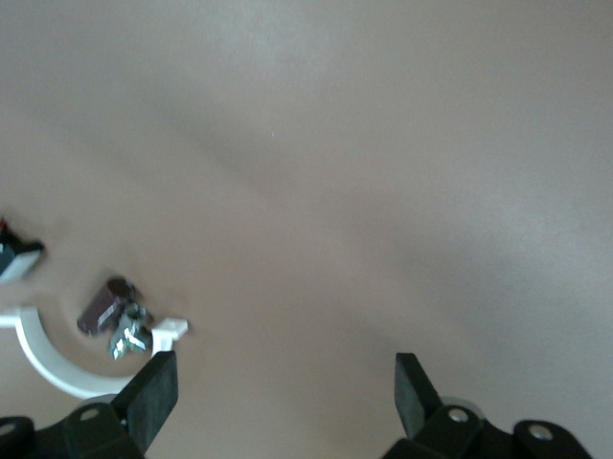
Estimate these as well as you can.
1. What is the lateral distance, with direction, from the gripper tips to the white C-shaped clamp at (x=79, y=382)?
Approximately 9.5 inches to the left.
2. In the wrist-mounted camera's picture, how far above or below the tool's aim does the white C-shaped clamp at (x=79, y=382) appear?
Approximately 4.8 inches down.
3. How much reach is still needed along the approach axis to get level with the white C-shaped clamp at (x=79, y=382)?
Approximately 9.0 inches.
